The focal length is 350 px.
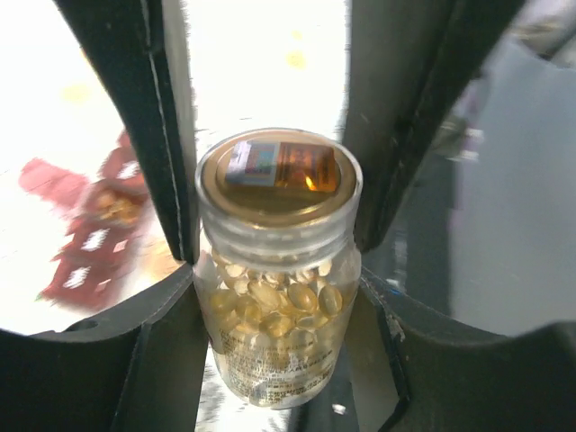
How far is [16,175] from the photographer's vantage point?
0.26 meters

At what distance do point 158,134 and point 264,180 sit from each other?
2.5 centimetres

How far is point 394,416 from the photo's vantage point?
0.246 feet

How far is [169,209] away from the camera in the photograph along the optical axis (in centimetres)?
7.4

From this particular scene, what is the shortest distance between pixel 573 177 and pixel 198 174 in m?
0.54

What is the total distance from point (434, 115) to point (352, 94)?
2.7 centimetres

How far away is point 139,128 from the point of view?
6.1cm

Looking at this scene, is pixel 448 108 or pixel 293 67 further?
pixel 293 67

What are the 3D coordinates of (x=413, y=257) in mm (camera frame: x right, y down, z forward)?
(121, 35, 322)

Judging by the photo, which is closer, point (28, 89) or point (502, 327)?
point (28, 89)

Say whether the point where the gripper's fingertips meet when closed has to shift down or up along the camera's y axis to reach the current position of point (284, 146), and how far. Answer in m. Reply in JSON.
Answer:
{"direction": "up", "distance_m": 0.036}

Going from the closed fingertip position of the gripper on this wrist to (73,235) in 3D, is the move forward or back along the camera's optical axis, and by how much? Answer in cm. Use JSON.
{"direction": "forward", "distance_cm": 7.8}

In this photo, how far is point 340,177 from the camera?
0.08 metres

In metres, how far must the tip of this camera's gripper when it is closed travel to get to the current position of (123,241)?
0.13

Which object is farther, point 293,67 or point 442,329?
point 293,67

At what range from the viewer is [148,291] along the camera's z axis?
0.325 ft

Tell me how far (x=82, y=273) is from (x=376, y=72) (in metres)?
0.21

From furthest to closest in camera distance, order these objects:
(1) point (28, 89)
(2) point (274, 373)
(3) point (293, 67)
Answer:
(3) point (293, 67) → (1) point (28, 89) → (2) point (274, 373)

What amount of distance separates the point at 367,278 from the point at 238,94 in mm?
283

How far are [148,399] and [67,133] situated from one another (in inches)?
10.77

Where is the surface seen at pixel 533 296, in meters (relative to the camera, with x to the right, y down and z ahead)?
(0.250, 0.076, 0.345)

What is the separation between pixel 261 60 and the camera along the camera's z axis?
37.5cm

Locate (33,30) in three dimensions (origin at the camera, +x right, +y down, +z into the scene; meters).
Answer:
(-0.221, -0.169, 0.312)

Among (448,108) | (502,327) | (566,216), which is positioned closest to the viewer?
(448,108)

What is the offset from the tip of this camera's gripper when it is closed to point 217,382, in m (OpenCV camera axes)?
(-0.041, 0.092, 0.086)

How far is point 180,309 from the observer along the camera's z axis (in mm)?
94

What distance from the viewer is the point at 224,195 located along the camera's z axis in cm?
7.6
